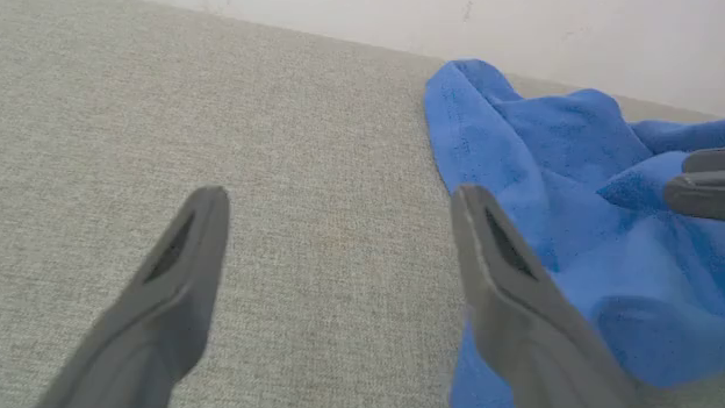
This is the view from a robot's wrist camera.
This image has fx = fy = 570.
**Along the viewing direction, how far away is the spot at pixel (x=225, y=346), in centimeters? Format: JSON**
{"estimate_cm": 19.8}

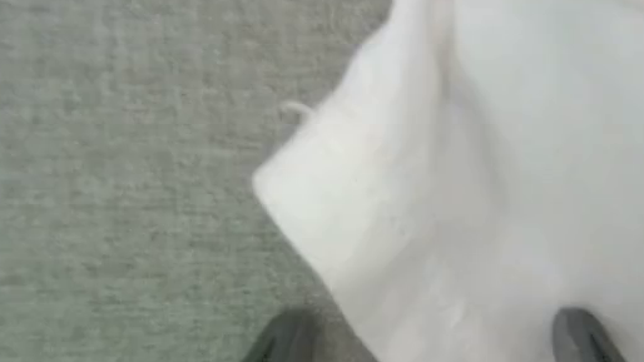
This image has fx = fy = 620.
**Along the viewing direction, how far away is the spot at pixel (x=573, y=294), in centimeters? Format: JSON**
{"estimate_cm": 9.1}

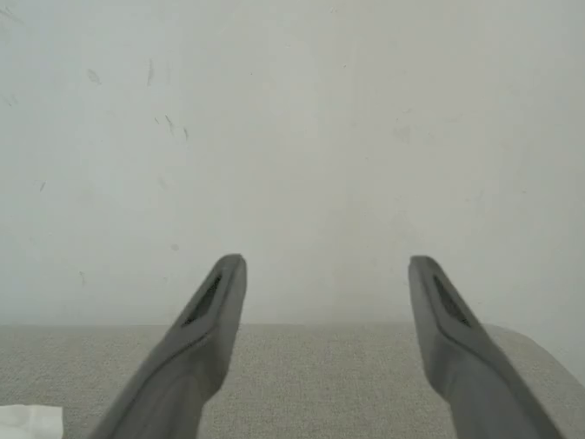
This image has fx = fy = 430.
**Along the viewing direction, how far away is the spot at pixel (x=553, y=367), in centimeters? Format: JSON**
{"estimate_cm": 43.6}

